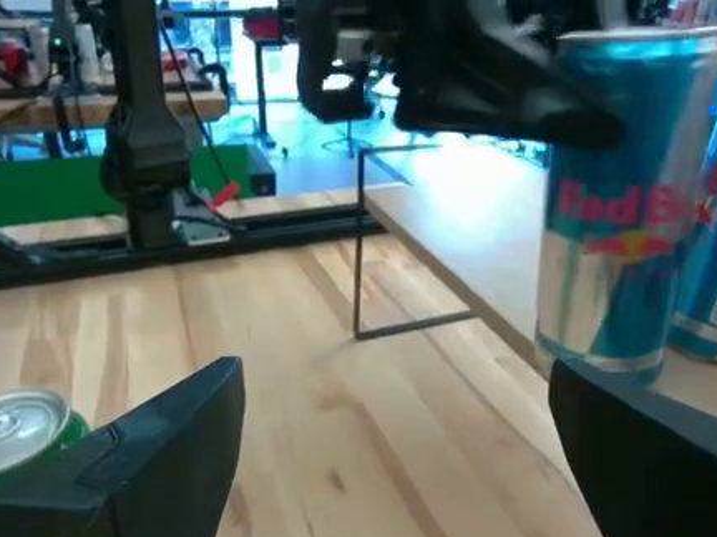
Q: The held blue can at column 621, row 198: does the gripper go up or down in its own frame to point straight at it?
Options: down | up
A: up
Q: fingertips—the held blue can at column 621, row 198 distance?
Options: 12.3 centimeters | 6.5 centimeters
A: 12.3 centimeters
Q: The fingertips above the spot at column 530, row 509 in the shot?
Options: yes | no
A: yes
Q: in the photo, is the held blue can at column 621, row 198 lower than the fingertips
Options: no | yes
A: no
